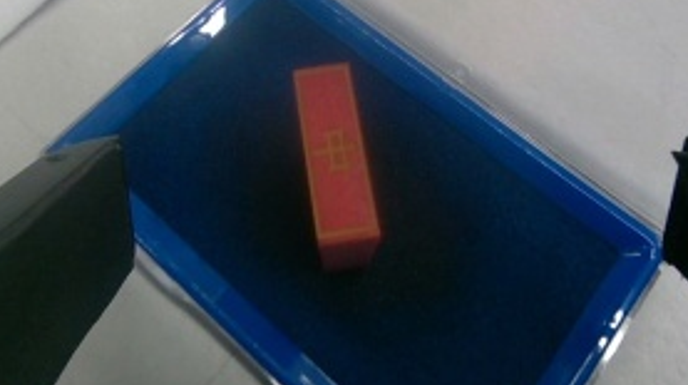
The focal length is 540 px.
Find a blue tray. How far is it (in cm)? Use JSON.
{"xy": [465, 331], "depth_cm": 12.2}
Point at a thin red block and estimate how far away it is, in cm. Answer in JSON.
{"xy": [331, 130], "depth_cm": 9.3}
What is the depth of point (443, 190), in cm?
13.4
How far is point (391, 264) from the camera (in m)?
0.127
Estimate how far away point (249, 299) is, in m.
0.124
